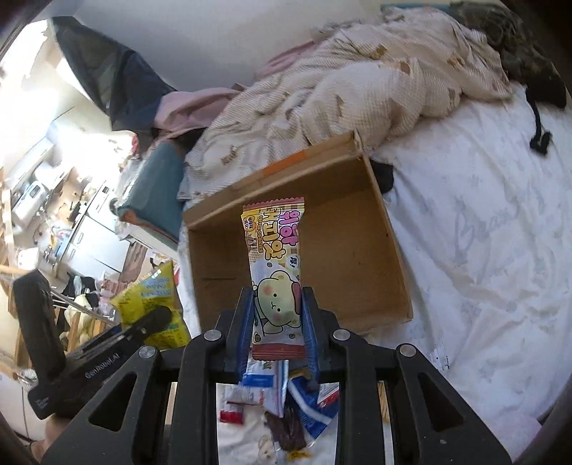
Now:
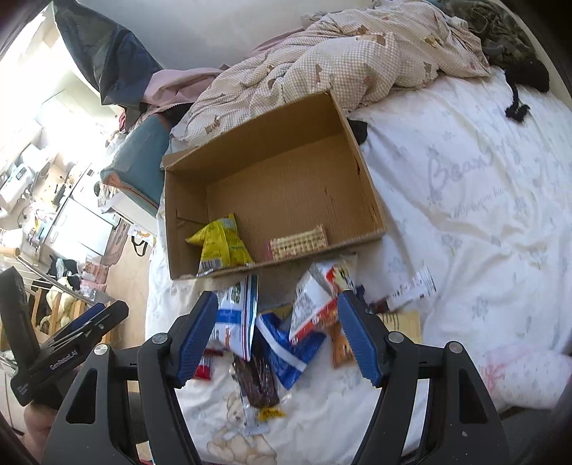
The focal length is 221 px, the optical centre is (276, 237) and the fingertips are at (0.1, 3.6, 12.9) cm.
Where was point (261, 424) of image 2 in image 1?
[289, 462]
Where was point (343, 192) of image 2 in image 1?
[371, 256]
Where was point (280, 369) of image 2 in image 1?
[308, 424]
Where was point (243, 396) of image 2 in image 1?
[275, 441]
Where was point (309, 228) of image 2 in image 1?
[337, 295]
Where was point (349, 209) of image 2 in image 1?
[377, 274]
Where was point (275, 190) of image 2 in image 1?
[302, 250]
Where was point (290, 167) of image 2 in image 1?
[316, 225]
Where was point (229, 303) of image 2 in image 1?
[262, 369]
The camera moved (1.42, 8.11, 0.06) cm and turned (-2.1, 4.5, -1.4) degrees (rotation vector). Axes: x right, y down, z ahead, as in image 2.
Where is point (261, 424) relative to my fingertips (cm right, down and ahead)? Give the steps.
Same point in image 1: (289, 462)
Lens distortion: too large to triangulate
Depth ≈ 19.5 cm
Right of the camera ≈ -1.8 cm
Down from the camera ≈ 22.5 cm
From the fingertips = (right, down, depth) - fingertips = (-1.8, 22.5, 19.5) - (0.1, 3.6, 12.9) = (-1.9, 18.9, 6.6) cm
Between the fingers? no
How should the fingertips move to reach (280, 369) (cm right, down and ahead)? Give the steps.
Same point in image 1: (308, 424)
Lens distortion: too large to triangulate
Depth ≈ 21.0 cm
Right of the camera ≈ 0.3 cm
Down from the camera ≈ 14.4 cm
From the fingertips = (right, down, depth) - fingertips = (0.3, 14.4, 21.0) - (0.1, 3.6, 12.9) = (0.2, 10.8, 8.1) cm
Between the fingers? no
